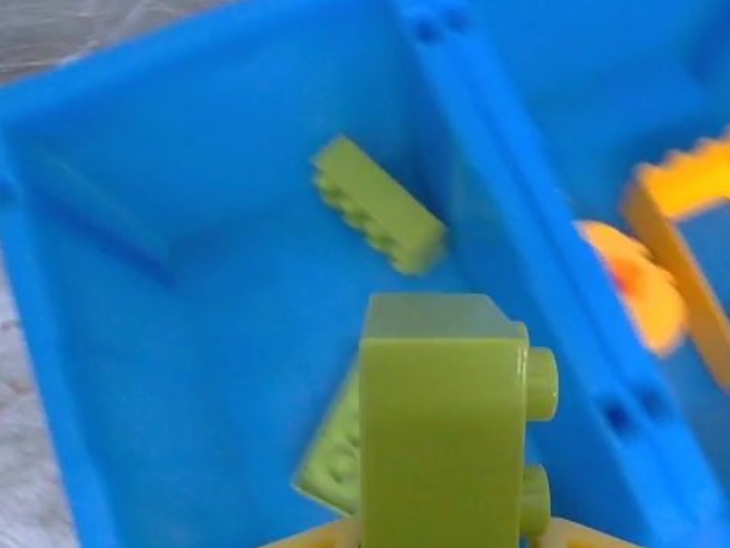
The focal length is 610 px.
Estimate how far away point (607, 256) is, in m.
0.256
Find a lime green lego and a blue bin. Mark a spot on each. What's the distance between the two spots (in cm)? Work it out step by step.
Lime green lego: at (376, 205), depth ≈ 26.7 cm
Blue bin: at (192, 289), depth ≈ 29.1 cm
Difference across the image ≈ 9.7 cm
Depth difference = 29.1 - 26.7 = 2.4 cm
Distance = sqrt(difference across the image^2 + depth difference^2) = sqrt(9.7^2 + 2.4^2) = 10.0 cm
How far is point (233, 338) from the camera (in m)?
0.285
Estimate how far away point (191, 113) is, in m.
0.220
